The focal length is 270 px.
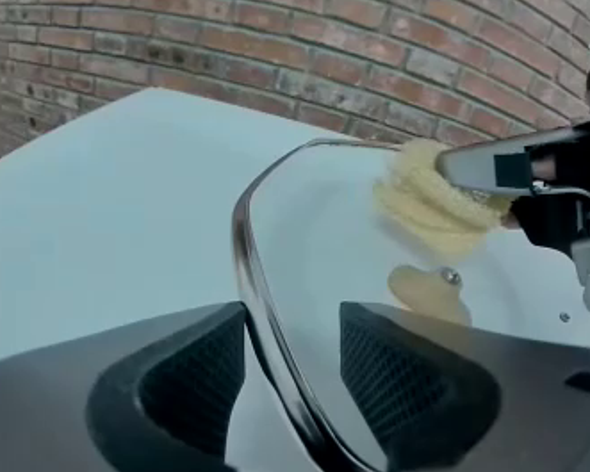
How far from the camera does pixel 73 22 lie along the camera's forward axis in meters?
0.409

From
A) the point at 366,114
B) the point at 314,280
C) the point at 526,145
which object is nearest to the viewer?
the point at 526,145

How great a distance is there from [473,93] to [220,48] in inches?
21.43

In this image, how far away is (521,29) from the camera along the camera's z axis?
1.122ft

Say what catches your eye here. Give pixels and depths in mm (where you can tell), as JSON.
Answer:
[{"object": "yellow scrubbing sponge", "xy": [432, 200], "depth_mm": 190}, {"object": "round glass pot lid", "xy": [314, 227]}]

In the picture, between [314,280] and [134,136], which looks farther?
[134,136]

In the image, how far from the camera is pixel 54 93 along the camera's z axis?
54.1 cm

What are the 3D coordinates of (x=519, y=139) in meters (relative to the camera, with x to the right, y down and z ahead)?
(0.129, -0.048, 0.121)

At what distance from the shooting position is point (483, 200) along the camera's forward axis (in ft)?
0.536

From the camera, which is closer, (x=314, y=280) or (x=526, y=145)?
(x=526, y=145)

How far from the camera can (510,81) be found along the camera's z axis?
0.416 m

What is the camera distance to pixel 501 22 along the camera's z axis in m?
0.343

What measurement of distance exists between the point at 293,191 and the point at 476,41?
499 mm

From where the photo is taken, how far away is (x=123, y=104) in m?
0.325

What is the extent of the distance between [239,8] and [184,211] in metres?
0.452

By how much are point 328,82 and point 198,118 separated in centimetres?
28.2

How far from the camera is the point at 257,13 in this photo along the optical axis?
0.397 meters

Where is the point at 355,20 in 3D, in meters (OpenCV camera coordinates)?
(0.118, -0.395, 0.389)
